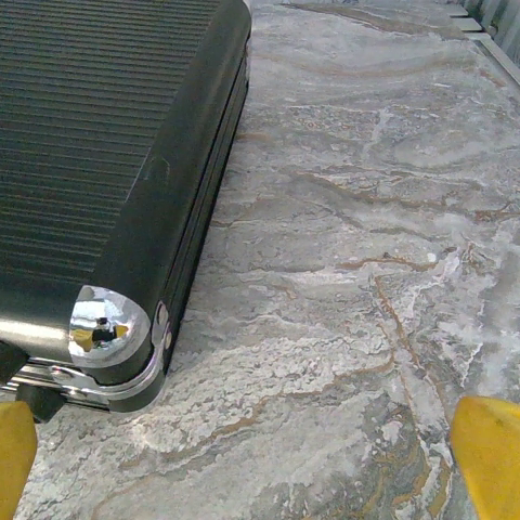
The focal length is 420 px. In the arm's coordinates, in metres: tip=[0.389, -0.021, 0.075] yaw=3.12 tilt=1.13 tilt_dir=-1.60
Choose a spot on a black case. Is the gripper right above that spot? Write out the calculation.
Black case: pixel (54, 130)
Spot straight below the gripper: (241, 481)
Error right in the image ≈ -0.063 m
Error up in the image ≈ 0.093 m
Image right, in the arm's axes = (cos(yaw), sin(yaw)) = (cos(3.12), sin(3.12)) = (-1.000, 0.022)
Image up, in the arm's axes = (-sin(yaw), cos(yaw)) = (-0.022, -1.000)
Move = error right × image right + error up × image up = -0.063 × (-1.000, 0.022) + 0.093 × (-0.022, -1.000) = (0.061, -0.094) m
Target = tip + move = (0.389, -0.021) + (0.061, -0.094) = (0.450, -0.115) m
Length of the move = √(0.061² + (-0.094)²) = 0.112 m
Lined up (within 0.02 m)? 0.112 ≥ 0.02, so no
